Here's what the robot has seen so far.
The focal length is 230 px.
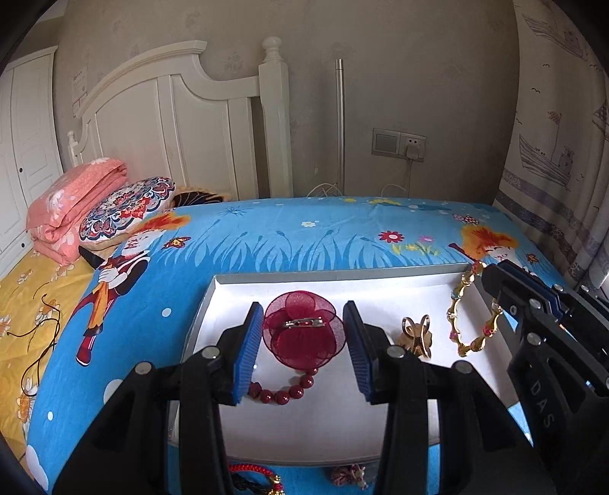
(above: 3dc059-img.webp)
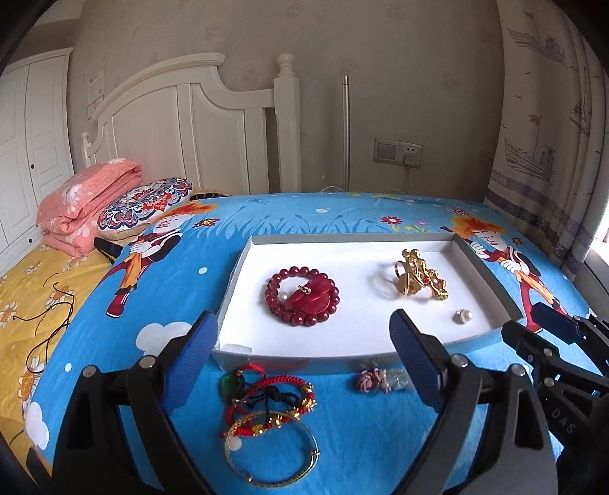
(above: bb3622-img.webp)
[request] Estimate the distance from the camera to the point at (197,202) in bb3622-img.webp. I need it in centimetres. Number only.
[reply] 49
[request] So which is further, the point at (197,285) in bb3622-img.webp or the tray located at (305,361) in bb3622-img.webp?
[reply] point at (197,285) in bb3622-img.webp
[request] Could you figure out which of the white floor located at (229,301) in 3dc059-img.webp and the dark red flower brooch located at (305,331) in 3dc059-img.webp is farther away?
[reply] white floor
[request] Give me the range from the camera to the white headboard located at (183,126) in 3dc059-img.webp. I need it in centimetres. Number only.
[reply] 70
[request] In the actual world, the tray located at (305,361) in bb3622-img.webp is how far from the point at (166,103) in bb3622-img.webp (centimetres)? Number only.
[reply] 111
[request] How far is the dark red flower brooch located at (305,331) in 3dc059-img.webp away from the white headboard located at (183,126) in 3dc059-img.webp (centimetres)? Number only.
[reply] 90
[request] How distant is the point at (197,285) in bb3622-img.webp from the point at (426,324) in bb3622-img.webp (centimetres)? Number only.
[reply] 26
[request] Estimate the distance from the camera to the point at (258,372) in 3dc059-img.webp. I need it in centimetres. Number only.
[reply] 18
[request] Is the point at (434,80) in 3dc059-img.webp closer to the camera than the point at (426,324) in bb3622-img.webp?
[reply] nope
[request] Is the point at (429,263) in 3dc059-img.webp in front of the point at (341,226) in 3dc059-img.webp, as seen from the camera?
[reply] yep
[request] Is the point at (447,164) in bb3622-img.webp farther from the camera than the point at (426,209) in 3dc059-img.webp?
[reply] yep
